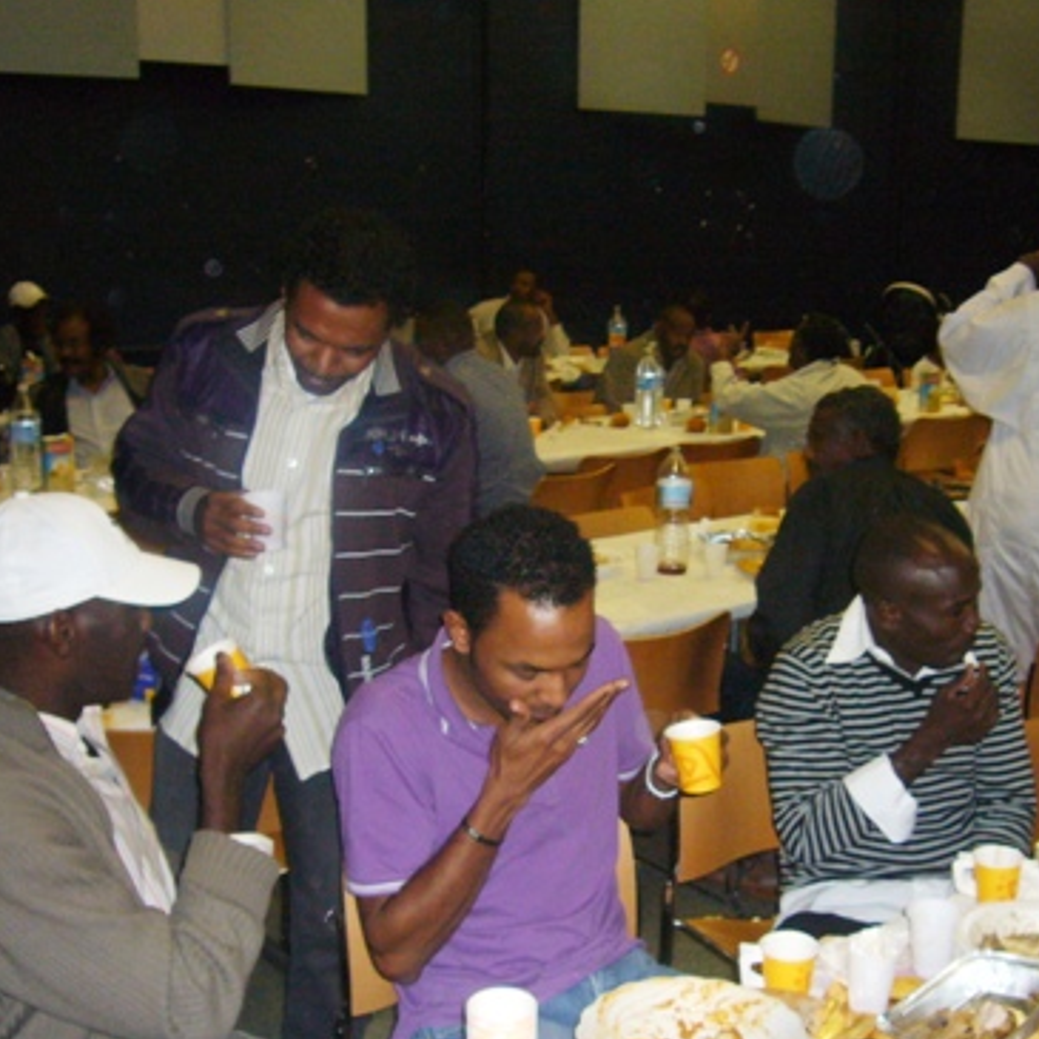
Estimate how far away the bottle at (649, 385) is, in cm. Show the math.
Opposite edges: (651, 342), (649, 428)
Physical span ≈ 33.8 cm
Span in the image = sqrt((651 - 649)^2 + (428 - 342)^2) = 86 px
Focal length ≈ 1470 px
Distance = focal length * physical span / span in the image = 1470 * 33.8 / 86 = 577.7 cm
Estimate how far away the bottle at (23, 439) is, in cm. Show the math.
Opposite edges: (25, 398), (27, 491)
Physical span ≈ 28.6 cm
Span in the image = sqrt((27 - 25)^2 + (491 - 398)^2) = 93 px
Distance = focal length * physical span / span in the image = 1470 * 28.6 / 93 = 452.1 cm
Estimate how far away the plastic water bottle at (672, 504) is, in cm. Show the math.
Opposite edges: (675, 449), (675, 575)
Physical span ≈ 31.2 cm
Span in the image = 575 - 449 = 126 px
Distance = focal length * physical span / span in the image = 1470 * 31.2 / 126 = 364.0 cm
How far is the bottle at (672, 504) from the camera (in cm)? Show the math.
Opposite edges: (677, 449), (669, 574)
Physical span ≈ 30.9 cm
Span in the image = sqrt((677 - 669)^2 + (574 - 449)^2) = 125 px
Distance = focal length * physical span / span in the image = 1470 * 30.9 / 125 = 363.4 cm
